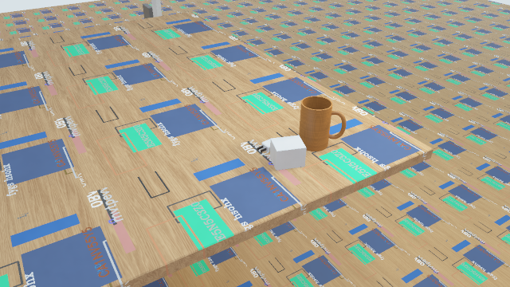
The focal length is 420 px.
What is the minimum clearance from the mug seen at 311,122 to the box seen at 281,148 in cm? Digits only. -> 2.6
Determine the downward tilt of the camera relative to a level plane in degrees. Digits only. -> 33
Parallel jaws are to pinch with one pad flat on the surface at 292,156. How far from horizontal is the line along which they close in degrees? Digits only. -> 0
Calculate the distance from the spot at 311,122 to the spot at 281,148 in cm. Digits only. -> 10.4
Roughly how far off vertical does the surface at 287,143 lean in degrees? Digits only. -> 90
